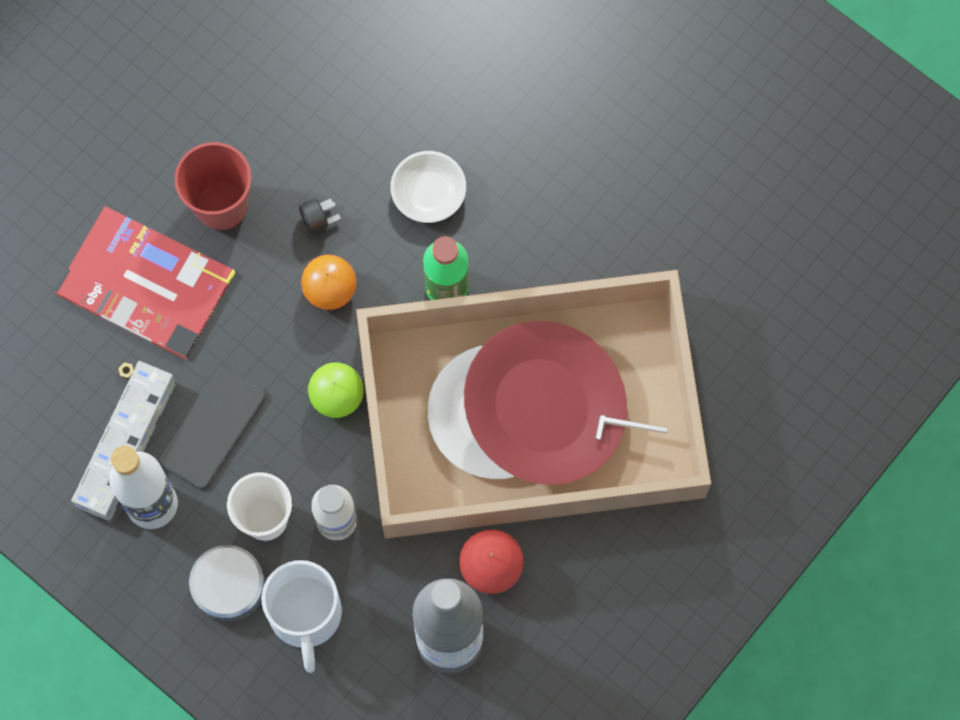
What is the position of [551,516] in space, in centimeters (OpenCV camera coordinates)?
(8.4, 18.4, 288.6)

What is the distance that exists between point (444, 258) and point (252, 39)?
0.44 metres

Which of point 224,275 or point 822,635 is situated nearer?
point 224,275

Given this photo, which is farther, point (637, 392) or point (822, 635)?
point (822, 635)

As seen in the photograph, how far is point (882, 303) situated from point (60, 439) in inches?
39.27

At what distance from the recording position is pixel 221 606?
2828mm

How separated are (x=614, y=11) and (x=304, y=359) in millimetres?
588

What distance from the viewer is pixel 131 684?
142.59 inches

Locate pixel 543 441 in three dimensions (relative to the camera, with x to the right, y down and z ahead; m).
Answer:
(0.075, 0.096, 2.885)

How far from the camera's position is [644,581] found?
2.87m

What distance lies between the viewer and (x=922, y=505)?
3691 millimetres

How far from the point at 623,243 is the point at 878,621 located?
3.098 feet

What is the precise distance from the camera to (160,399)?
289.3 cm

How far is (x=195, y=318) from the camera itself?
294.8cm

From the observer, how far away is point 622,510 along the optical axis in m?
2.89

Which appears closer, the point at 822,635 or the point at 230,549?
the point at 230,549

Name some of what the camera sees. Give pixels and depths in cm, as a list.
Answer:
- plug [317, 215]: 295.0 cm
- bowl [428, 186]: 299.9 cm

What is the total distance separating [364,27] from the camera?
3.06 m
